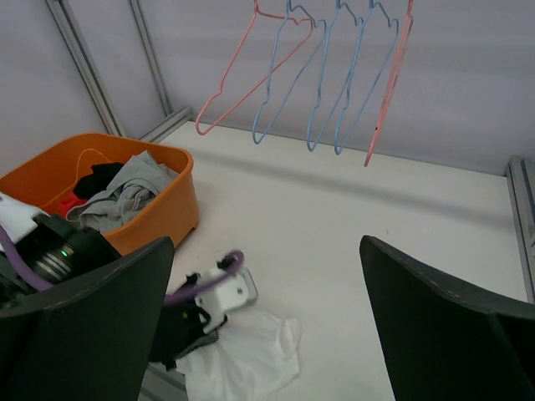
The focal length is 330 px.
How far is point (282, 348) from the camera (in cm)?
52.5
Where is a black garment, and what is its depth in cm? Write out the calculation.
Position in the image: (94, 183)
Edges: (79, 197), (112, 163)
Span in pixels = √((112 - 79)² + (197 - 163)²) = 47 px
Physical span ≈ 9.8 cm
Depth = focal length × physical span / span in pixels = 330 × 9.8 / 47 = 68.8 cm
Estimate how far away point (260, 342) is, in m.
0.535
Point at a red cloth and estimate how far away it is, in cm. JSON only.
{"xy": [63, 204], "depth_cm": 73.2}
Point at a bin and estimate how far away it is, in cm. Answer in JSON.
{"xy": [39, 183], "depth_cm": 74.2}
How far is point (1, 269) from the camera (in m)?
0.270
